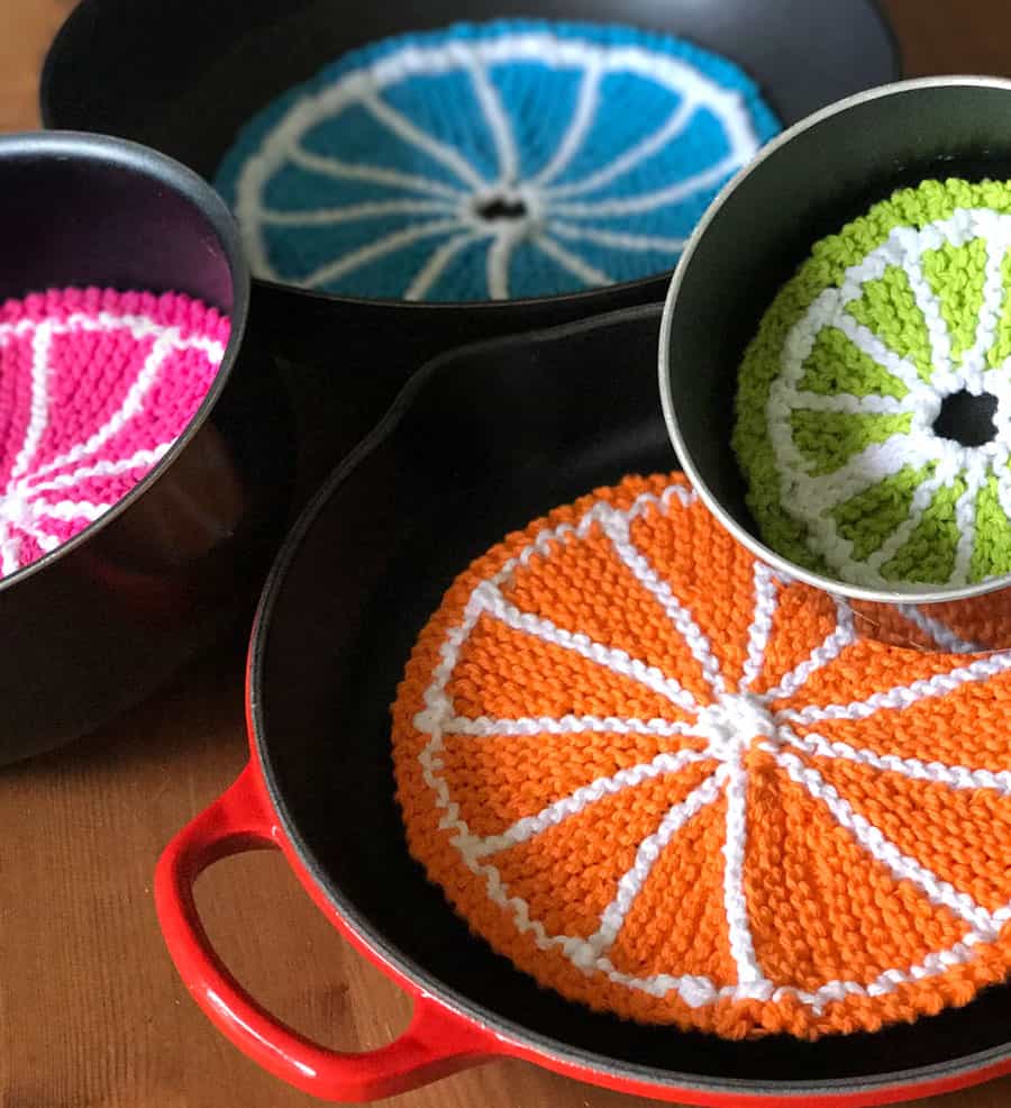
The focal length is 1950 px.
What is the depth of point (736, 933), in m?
0.614
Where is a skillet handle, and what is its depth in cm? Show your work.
Position in the image: (248, 1018)
Edges: (167, 846), (403, 1089)
Size in pixels = √((403 − 167)² + (1089 − 846)²) = 339 px
Actual size ≈ 10.0 cm
Depth = focal length × actual size ÷ size in pixels = 1950 × 10.0 ÷ 339 = 57.5 cm
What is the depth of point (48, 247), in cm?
75.0
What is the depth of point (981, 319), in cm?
63.7
